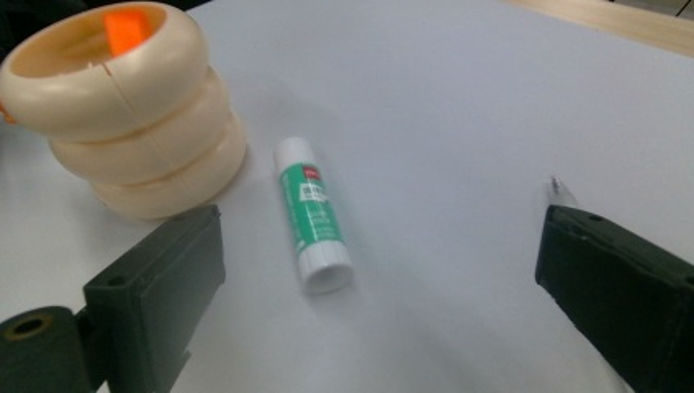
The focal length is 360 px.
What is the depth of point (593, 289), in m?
0.08
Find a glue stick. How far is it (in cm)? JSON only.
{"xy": [321, 251], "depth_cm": 16.7}
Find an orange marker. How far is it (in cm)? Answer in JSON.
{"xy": [128, 33], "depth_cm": 20.5}
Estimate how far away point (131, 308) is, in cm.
5.9
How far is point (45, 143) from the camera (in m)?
0.30
